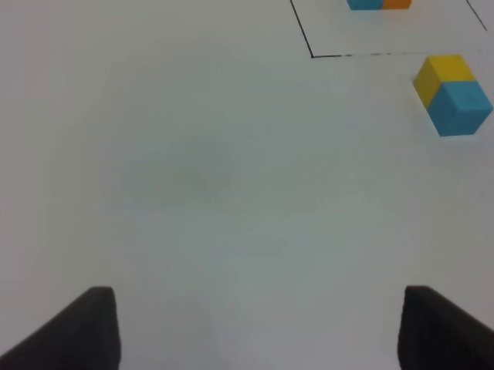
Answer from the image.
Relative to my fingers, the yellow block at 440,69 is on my right.
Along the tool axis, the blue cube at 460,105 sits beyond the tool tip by 34.4 cm.
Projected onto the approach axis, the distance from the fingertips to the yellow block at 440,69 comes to 39.0 cm.
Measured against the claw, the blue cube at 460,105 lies right.
